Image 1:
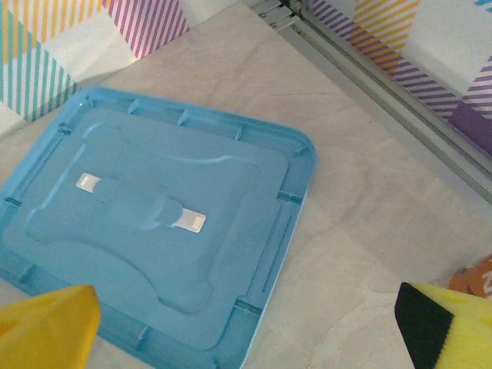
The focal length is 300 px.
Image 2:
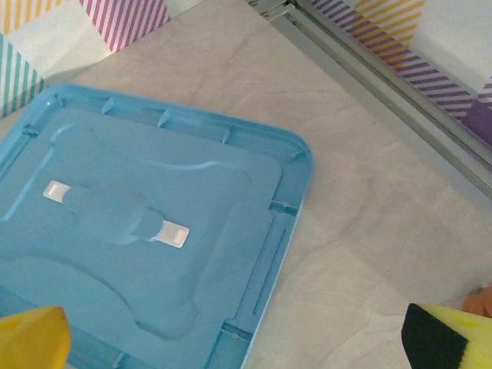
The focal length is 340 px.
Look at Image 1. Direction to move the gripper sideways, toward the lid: left.
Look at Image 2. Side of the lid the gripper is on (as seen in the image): right
